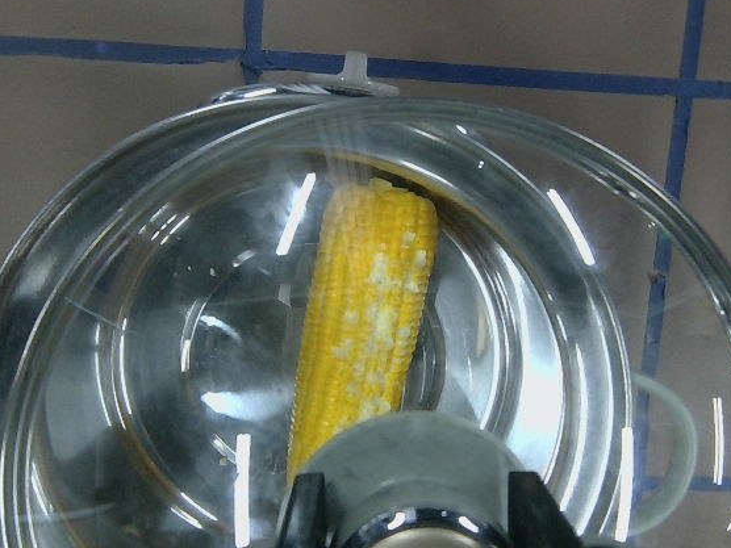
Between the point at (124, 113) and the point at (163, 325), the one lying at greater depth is the point at (124, 113).
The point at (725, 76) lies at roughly 34.2 cm from the camera.
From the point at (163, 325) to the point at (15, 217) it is 12.7 cm.
